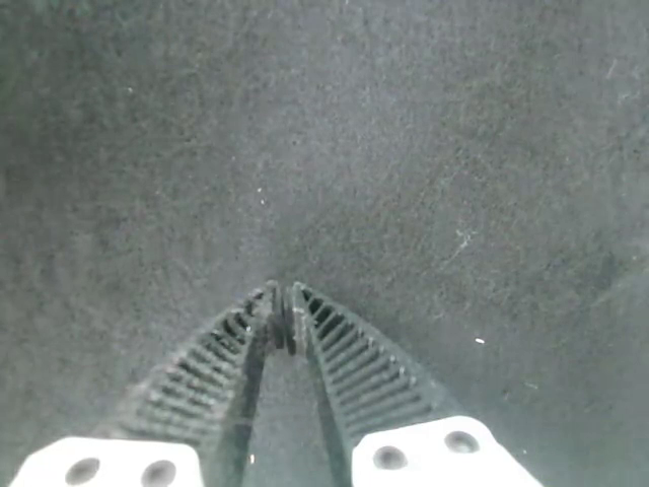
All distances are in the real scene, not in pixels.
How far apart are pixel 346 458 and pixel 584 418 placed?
0.10 metres

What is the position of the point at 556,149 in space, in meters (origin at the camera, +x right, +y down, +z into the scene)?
(0.068, -0.025, 0.132)

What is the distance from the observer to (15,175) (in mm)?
118

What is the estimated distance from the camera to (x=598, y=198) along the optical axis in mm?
135

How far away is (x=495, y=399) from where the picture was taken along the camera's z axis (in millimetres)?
138

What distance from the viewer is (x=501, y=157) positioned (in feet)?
0.43

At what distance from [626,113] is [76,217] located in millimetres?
155

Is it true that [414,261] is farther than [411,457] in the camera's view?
Yes

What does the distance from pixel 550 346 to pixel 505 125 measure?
0.219ft

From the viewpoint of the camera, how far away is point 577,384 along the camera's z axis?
141 mm

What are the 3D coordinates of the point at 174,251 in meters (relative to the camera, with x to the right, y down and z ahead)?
(-0.039, 0.004, 0.124)

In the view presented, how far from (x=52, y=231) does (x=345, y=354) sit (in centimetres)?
8.2

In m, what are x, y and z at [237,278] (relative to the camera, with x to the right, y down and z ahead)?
(-0.022, 0.012, 0.126)

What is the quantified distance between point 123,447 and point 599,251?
133 millimetres

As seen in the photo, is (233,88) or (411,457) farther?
(233,88)

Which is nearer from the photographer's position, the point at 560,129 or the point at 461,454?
the point at 461,454

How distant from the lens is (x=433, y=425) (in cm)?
7.9

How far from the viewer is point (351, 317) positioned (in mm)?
109

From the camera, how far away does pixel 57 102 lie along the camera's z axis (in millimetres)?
117

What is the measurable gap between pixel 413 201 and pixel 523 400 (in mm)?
70

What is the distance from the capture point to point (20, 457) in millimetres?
126
